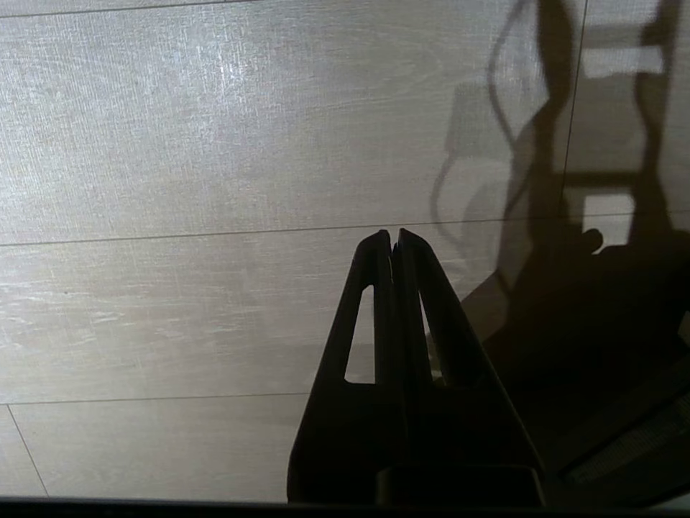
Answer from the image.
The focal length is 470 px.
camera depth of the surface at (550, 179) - 42.8 cm
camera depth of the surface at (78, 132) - 42.2 cm
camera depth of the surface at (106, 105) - 41.2 cm
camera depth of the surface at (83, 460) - 59.0 cm
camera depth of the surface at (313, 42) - 38.7 cm
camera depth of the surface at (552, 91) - 39.7 cm
